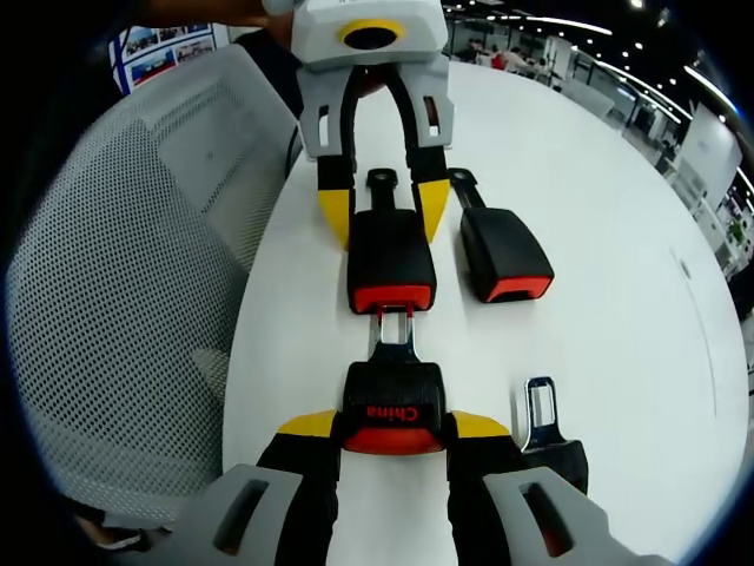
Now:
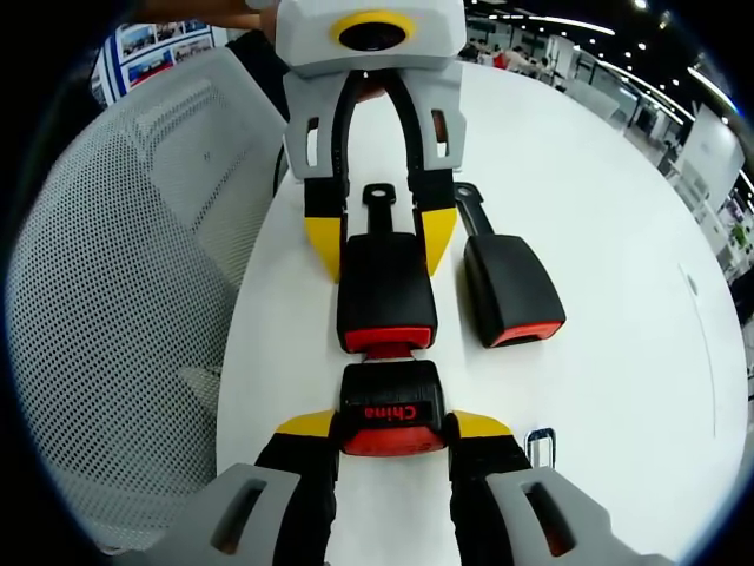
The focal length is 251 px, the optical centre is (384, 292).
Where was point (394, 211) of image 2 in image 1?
[395, 193]
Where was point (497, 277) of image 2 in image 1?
[490, 240]
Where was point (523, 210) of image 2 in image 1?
[515, 192]
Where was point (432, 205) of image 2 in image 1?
[428, 178]
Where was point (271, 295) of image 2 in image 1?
[284, 262]
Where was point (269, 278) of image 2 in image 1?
[282, 249]
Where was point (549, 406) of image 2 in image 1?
[545, 358]
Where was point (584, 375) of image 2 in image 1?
[579, 336]
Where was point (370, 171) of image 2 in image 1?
[373, 158]
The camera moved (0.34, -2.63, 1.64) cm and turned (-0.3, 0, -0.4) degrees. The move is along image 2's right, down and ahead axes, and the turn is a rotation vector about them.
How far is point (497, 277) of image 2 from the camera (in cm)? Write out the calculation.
Match in image 1: (490, 240)
Lens distortion: too large to triangulate
Estimated depth: about 13.8 cm
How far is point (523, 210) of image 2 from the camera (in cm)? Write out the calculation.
Match in image 1: (515, 192)
Lens distortion: too large to triangulate
Estimated depth: about 21.1 cm
